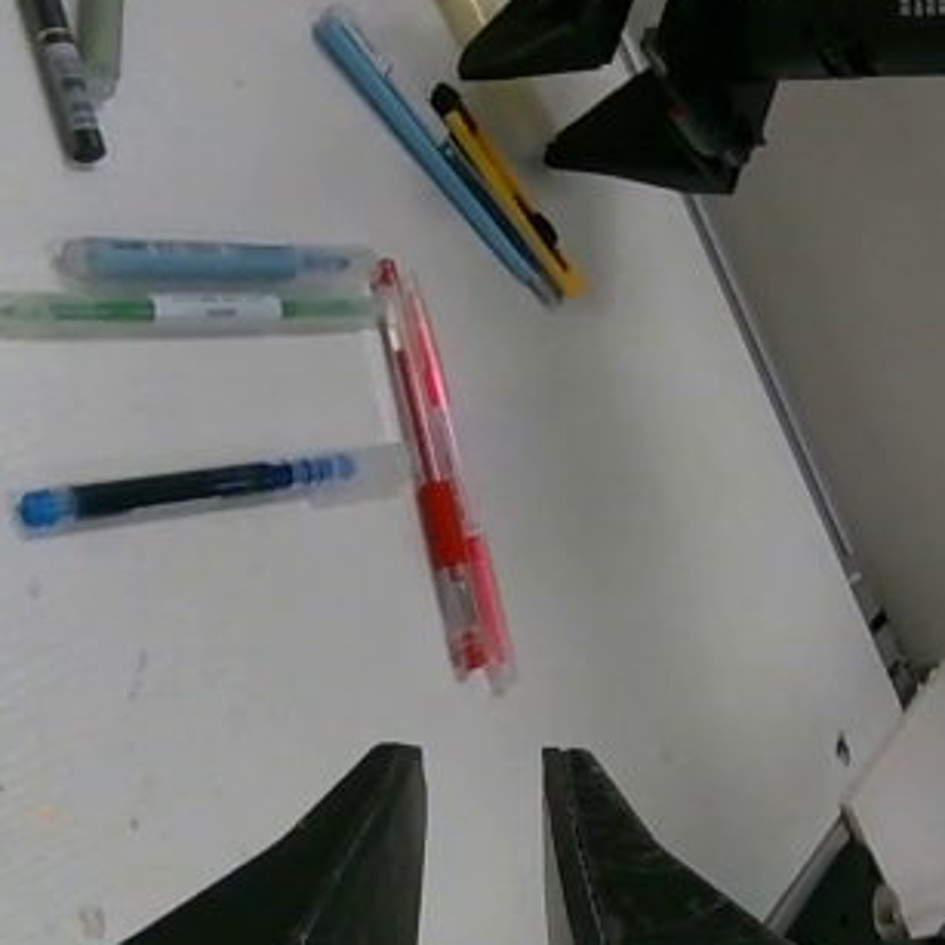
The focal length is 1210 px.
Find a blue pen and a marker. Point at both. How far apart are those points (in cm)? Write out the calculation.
Blue pen: pixel (337, 32), depth: about 43.5 cm
Marker: pixel (343, 478), depth: about 38.8 cm
Offset across the image: about 16.9 cm
Depth offset = 43.5 - 38.8 = 4.7 cm
Straight-line distance = sqrt(offset across the image^2 + depth offset^2) = sqrt(16.9^2 + 4.7^2) = 17.5 cm
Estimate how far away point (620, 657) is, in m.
0.48
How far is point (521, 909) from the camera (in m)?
0.40
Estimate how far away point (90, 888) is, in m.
0.29
